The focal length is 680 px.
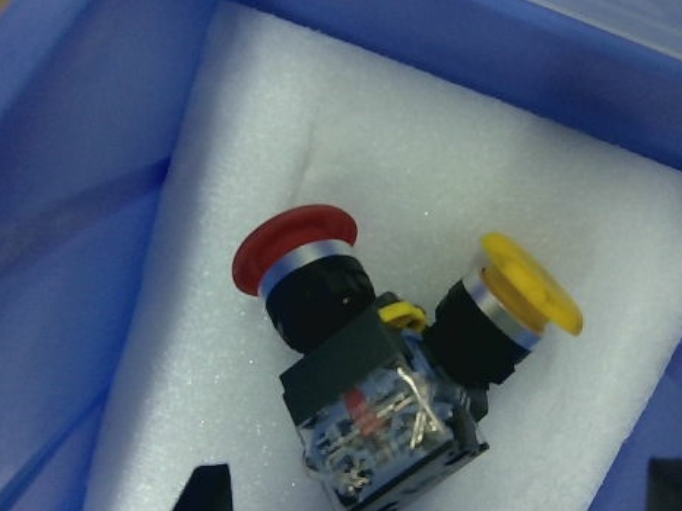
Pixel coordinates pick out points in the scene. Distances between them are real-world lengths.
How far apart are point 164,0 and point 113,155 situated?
3.9 centimetres

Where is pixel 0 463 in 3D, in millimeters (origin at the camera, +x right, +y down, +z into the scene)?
(-82, 50, 170)

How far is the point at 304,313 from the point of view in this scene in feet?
0.581

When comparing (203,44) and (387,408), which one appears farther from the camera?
(203,44)

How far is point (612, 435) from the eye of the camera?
0.225m

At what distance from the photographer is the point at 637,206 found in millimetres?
206

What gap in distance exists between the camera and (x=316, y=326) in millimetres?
175

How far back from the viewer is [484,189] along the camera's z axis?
0.207m

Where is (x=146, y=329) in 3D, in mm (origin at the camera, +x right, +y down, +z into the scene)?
(-63, 24, 225)

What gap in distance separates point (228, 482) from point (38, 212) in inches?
2.67

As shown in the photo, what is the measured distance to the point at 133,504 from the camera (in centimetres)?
24.2

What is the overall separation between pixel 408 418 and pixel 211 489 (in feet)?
0.149

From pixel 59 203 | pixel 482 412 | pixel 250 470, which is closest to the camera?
pixel 59 203

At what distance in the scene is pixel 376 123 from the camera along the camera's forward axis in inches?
8.05

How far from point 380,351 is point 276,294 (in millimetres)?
36

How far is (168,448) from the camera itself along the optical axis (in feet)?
0.771

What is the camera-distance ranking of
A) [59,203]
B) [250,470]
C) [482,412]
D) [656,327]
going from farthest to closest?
1. [250,470]
2. [656,327]
3. [482,412]
4. [59,203]

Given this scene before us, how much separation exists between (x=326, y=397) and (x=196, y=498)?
42 mm

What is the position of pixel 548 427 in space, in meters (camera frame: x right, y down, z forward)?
(0.070, 0.058, 0.226)

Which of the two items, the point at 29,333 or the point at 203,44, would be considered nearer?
the point at 29,333

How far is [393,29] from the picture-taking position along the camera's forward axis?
0.609 ft

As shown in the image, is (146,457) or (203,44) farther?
(146,457)

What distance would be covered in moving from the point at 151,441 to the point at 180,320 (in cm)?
4.5
